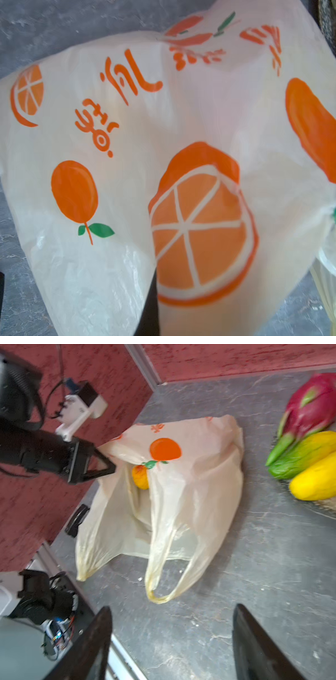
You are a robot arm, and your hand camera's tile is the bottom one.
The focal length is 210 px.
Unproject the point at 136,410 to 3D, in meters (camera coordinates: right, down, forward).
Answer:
(-0.133, -0.398, 0.850)

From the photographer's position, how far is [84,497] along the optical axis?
0.746 metres

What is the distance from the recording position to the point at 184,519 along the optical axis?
0.331m

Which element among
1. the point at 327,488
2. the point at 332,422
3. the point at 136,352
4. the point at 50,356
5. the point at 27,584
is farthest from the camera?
the point at 136,352

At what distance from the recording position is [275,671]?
0.213 ft

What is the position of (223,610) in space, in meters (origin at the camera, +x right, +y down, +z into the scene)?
(0.095, 0.154, 0.362)

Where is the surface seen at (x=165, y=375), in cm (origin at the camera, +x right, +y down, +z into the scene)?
(-1.0, -51.0, 81.0)

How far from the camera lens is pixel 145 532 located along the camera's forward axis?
510mm

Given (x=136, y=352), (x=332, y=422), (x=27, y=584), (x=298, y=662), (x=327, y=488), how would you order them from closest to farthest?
(x=298, y=662)
(x=327, y=488)
(x=332, y=422)
(x=27, y=584)
(x=136, y=352)

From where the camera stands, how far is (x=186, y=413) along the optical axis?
647 millimetres

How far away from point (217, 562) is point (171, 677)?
19.5 centimetres

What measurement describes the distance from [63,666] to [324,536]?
0.386 metres

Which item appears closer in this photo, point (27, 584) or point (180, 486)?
point (180, 486)

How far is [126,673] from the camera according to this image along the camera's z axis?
15.90 inches

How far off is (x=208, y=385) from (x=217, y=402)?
99 millimetres

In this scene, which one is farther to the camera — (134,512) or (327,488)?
(134,512)

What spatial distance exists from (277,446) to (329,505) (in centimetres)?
12.8

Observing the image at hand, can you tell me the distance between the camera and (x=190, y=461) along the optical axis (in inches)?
14.00

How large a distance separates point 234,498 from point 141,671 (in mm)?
342

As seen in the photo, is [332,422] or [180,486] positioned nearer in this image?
[180,486]

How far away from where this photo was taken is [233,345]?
561 mm

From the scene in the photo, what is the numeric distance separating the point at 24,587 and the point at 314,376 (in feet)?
2.161

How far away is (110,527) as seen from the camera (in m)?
0.444
